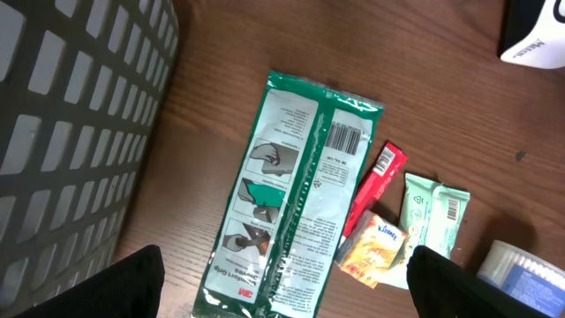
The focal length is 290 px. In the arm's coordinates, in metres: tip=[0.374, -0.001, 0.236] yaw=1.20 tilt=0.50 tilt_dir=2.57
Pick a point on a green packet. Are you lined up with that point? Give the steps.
Green packet: at (312, 133)
Going straight down, the gripper lands at: (261, 196)
Offset right in the picture ≈ 0.057 m
Offset up in the picture ≈ 0.071 m
Picture right, in the arm's axes = (cos(yaw), sin(yaw)) = (cos(1.20), sin(1.20)) = (0.362, 0.932)
Picture up, in the arm's axes = (-sin(yaw), cos(yaw)) = (-0.932, 0.362)
Move = offset right × picture right + offset up × picture up = 0.057 × (0.362, 0.932) + 0.071 × (-0.932, 0.362) = (-0.046, 0.079) m
Goal = tip + move = (0.374, -0.001) + (-0.046, 0.079) = (0.328, 0.078) m
Distance to move = √((-0.046)² + 0.079²) = 0.091 m
Lined up (within 0.02 m)? 0.091 ≥ 0.02, so no
